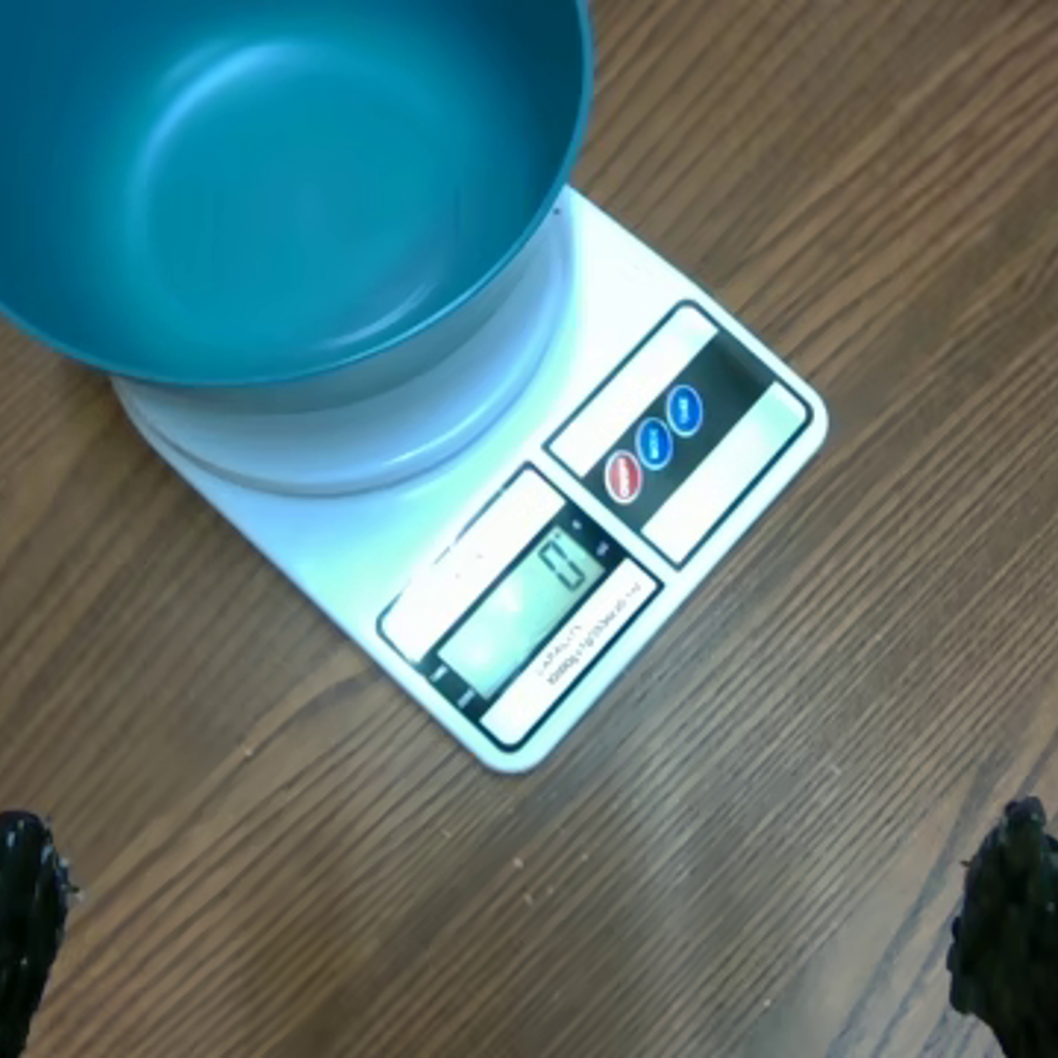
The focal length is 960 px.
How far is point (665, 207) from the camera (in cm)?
33.0
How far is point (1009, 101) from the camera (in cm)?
33.8
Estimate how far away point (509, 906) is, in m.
0.276
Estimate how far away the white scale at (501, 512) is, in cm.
29.7
